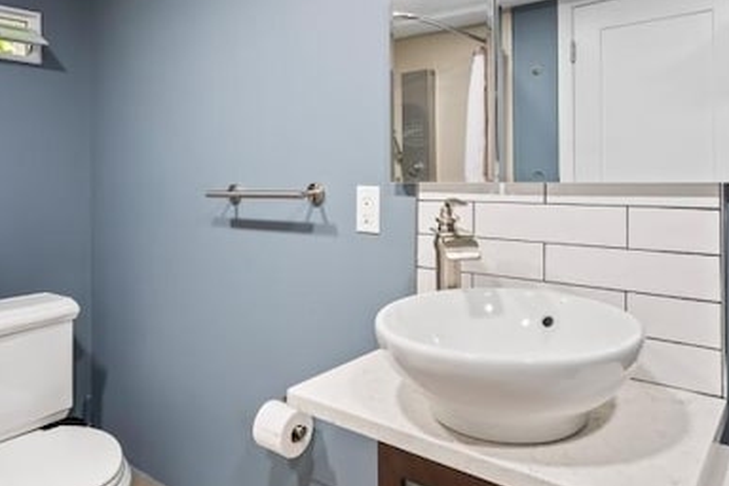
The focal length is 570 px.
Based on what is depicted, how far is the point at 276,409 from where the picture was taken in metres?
1.60

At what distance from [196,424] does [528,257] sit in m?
1.41

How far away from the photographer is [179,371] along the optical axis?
2172mm

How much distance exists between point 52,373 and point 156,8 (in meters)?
1.39

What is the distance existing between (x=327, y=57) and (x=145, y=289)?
4.04 ft

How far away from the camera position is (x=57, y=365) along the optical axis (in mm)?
2142

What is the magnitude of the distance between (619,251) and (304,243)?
35.7 inches

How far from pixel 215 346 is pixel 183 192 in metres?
0.56

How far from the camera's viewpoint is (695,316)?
3.54ft

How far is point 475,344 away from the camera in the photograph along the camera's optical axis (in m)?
1.20

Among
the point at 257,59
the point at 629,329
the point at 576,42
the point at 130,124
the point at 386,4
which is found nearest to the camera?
the point at 629,329

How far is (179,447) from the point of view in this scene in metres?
2.20

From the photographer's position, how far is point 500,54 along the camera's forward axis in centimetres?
129

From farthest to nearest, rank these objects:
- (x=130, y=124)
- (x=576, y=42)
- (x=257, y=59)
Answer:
1. (x=130, y=124)
2. (x=257, y=59)
3. (x=576, y=42)

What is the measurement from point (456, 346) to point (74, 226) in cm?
195

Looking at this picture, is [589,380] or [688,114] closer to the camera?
[589,380]

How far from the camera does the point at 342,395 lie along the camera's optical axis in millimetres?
1093

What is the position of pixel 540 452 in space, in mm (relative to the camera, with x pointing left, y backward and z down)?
(-262, -879, 308)

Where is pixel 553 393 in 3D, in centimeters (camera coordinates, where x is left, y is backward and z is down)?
(-26, -80, 20)

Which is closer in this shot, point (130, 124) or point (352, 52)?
point (352, 52)

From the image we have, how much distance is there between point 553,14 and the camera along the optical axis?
1210 millimetres

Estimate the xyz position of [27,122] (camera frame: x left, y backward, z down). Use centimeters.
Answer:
(134, -230, -49)

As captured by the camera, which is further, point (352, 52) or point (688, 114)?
point (352, 52)
